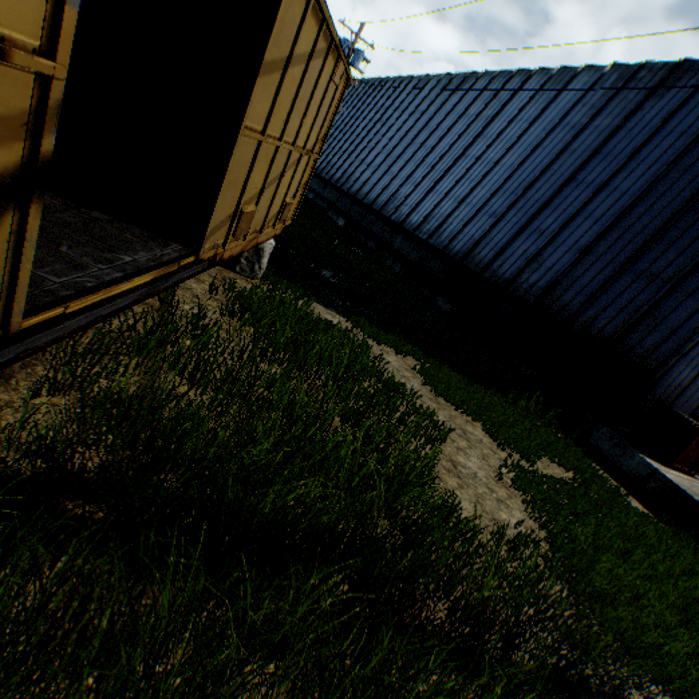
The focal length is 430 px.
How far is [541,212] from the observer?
1563 cm

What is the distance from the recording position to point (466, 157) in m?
20.8

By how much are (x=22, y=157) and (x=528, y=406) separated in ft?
33.8

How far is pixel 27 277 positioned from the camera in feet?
7.81

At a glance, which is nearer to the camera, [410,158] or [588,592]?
[588,592]

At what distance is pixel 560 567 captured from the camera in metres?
4.95

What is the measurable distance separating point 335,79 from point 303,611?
7.84 metres

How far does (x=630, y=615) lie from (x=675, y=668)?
0.50 meters

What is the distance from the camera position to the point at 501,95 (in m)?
21.4

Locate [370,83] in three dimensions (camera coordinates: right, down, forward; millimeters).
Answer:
(1780, -23722, 37295)

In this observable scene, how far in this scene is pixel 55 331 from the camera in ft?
9.05

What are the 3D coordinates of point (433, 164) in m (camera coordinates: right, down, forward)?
(4.46, -10.05, 22.78)

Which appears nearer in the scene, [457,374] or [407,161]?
[457,374]

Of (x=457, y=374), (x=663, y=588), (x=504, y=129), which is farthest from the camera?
(x=504, y=129)

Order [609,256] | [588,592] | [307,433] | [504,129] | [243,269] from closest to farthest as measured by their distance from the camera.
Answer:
[307,433] → [588,592] → [243,269] → [609,256] → [504,129]

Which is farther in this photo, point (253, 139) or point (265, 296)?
point (265, 296)

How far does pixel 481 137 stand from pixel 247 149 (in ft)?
63.8

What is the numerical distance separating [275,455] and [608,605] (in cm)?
390

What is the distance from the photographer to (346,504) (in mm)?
3682

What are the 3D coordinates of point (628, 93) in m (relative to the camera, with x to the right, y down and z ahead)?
(10.17, -9.41, 15.48)

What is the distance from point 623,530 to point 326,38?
28.3 ft

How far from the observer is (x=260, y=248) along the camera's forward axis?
8.22 meters

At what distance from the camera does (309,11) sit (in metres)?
4.64
